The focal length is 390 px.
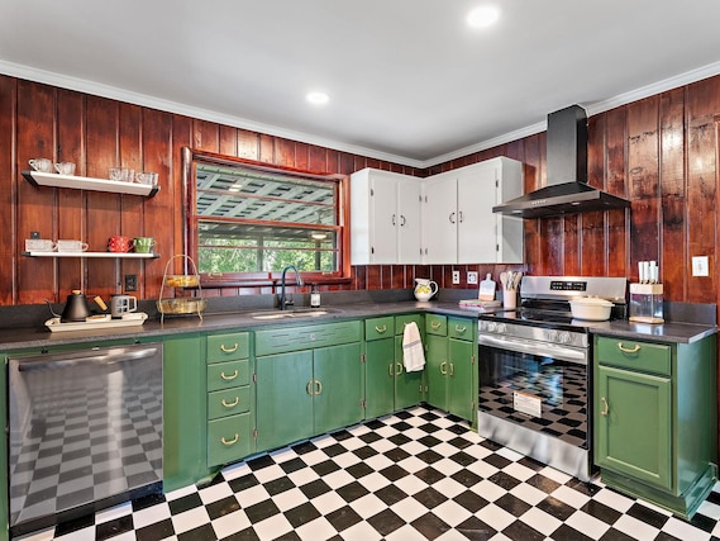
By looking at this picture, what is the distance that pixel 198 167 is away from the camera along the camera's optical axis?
2946mm

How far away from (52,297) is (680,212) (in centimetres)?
382

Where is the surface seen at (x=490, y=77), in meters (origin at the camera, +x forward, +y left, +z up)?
(2.35, -0.80, 1.17)

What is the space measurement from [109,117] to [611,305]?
3455 mm

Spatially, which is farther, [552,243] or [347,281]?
[347,281]

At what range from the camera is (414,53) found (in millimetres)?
2105

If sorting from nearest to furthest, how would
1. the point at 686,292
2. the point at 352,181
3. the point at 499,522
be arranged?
the point at 499,522, the point at 686,292, the point at 352,181

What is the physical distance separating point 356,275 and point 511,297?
55.1 inches

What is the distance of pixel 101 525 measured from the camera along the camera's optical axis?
193 cm

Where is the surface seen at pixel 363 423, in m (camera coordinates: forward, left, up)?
(3.02, -0.03, -1.19)

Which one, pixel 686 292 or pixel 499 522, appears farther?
pixel 686 292

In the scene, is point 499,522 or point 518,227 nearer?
point 499,522

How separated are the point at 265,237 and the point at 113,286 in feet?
3.61

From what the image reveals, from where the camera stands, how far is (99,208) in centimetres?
255

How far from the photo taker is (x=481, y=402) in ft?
9.06

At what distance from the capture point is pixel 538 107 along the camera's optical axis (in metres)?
2.73

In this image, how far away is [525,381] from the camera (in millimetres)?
2472

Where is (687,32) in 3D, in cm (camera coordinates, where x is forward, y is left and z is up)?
(185, -162, 117)

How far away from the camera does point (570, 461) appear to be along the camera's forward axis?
2.23m

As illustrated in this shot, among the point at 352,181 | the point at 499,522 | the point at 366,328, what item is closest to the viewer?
the point at 499,522

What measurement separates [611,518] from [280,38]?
2.87m

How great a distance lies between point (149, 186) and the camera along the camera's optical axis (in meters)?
2.50

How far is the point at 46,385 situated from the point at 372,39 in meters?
2.28
